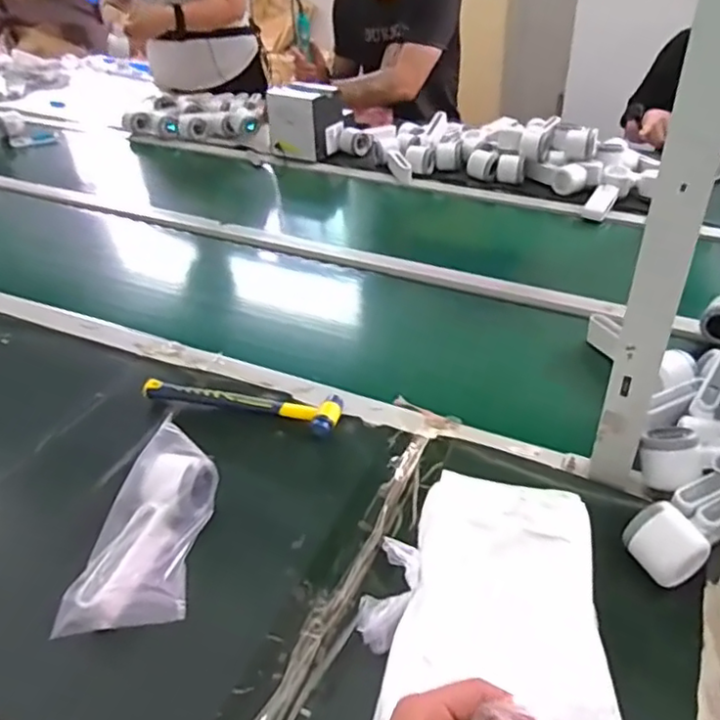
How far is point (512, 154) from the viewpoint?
4.209 ft

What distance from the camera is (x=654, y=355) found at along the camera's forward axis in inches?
20.63

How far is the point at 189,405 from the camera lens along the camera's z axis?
30.51 inches

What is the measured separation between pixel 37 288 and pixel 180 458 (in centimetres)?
147.2

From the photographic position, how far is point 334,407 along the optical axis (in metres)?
0.745

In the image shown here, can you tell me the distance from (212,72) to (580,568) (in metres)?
1.842

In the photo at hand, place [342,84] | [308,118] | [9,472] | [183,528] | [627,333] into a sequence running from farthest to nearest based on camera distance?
[342,84] > [308,118] > [9,472] > [183,528] > [627,333]

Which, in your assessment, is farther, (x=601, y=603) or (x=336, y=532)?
(x=336, y=532)

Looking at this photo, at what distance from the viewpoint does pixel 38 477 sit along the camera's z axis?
737mm

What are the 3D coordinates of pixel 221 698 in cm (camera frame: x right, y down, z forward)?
(-10.5, 26.4, 50.7)

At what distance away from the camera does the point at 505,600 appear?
1.627 ft

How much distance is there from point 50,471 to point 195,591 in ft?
0.886

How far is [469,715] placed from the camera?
342 millimetres

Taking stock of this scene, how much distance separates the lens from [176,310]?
2.094 m

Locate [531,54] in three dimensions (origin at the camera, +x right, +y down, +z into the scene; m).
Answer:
(0.738, -1.310, 2.541)

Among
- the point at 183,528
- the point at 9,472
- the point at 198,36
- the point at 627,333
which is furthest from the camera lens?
the point at 198,36

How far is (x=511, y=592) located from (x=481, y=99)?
8.569 ft

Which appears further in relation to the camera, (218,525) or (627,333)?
(218,525)

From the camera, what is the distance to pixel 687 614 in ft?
1.715

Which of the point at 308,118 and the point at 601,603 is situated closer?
the point at 601,603

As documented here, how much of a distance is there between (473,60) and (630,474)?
245.6 cm

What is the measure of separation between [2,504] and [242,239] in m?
0.623

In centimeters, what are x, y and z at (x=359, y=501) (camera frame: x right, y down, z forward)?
(0.2, 14.6, 65.4)
